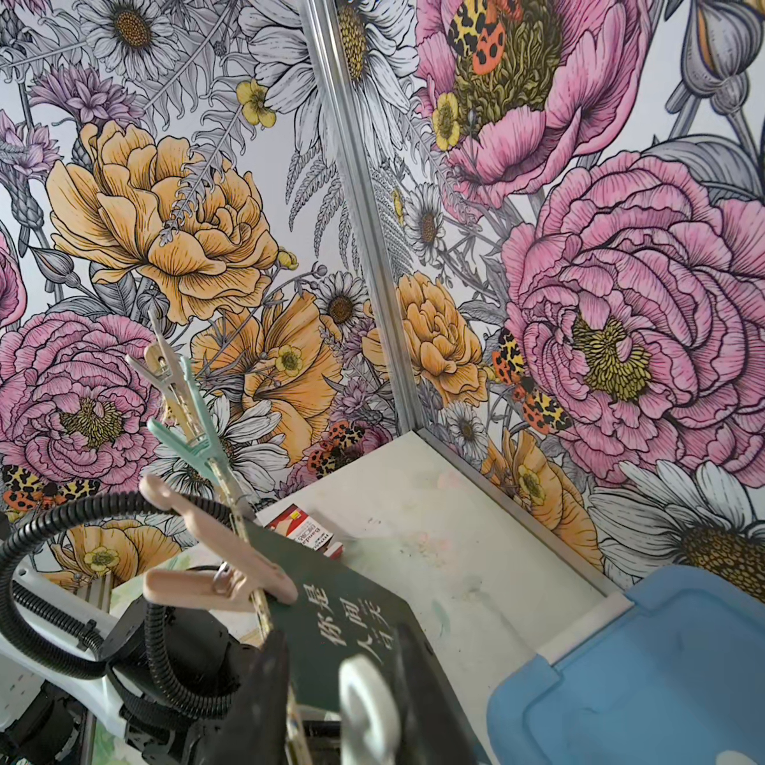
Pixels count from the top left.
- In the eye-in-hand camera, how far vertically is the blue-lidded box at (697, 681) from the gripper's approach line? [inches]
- 8.9 inches down
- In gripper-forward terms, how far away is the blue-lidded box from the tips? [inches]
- 5.4 inches
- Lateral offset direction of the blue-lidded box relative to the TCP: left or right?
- right
